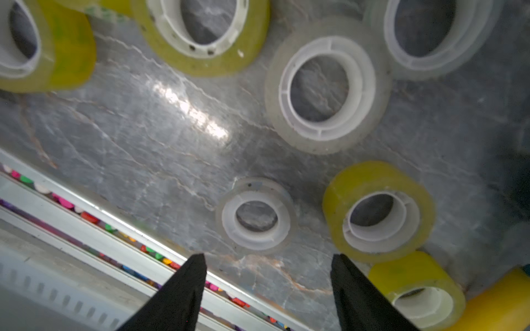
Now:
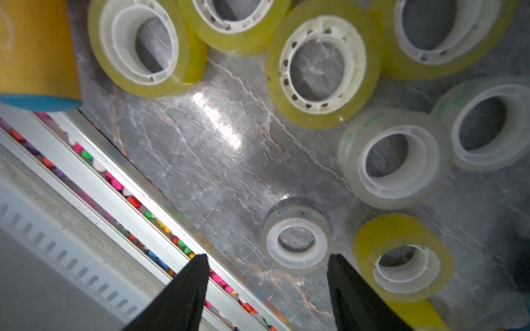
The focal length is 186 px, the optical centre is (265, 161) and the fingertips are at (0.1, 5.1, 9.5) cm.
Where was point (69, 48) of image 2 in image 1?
out of view
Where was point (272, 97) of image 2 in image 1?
[159, 52]
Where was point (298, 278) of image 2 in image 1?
[275, 259]
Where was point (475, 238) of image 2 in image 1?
[460, 166]
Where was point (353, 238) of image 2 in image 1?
[321, 202]
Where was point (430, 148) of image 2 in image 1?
[360, 62]
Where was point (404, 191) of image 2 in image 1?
[347, 126]
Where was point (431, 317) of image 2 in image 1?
[429, 270]
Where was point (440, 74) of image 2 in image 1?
out of view
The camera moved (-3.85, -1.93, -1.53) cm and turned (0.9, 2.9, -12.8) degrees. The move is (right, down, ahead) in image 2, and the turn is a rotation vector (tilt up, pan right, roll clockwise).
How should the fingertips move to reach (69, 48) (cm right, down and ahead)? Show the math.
Match in image 1: out of view, so can't triangulate
Estimated depth ≈ 8.4 cm
Right of the camera ≈ -8.9 cm
Down from the camera ≈ -4.8 cm
From the fingertips = (right, down, depth) - fingertips = (-8.9, -4.8, 8.4) - (0.1, 5.1, 9.5) = (-9.0, -9.9, -1.1) cm
Between the fingers? no
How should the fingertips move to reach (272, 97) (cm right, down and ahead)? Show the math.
Match in image 1: (159, 52)
Lens distortion: small
Without the rotation = (159, 52) rotated by (-0.9, -2.9, 12.8) degrees = (175, 31)
Shift in x = 175 - 272 = -97 px
Pixels from centre = 175 - 265 = -90 px
Depth = (focal length × move right - pixels from centre × move ahead) / shift = (186 × (-3.85) - (-90) × (-1.53)) / (-97) = (-716.1 - 137.7) / (-97) = -853.8 / (-97) = 8.8 cm
Right of the camera ≈ 0.3 cm
Down from the camera ≈ -2.8 cm
From the fingertips = (right, down, depth) - fingertips = (0.3, -2.8, 8.8) - (0.1, 5.1, 9.5) = (0.2, -7.9, -0.7) cm
Between the fingers? no
